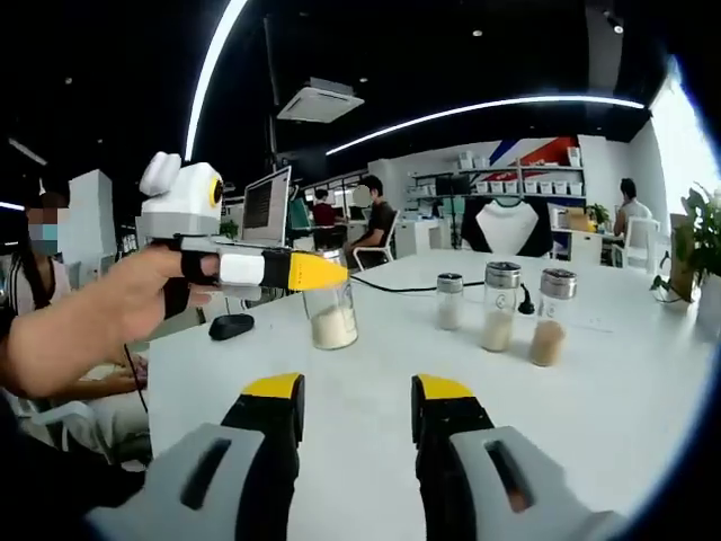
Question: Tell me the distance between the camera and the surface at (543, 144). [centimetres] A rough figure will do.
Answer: 329 centimetres.

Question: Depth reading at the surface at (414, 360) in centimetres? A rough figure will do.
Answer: 31 centimetres.

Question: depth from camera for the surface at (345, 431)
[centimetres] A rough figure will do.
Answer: 20 centimetres.

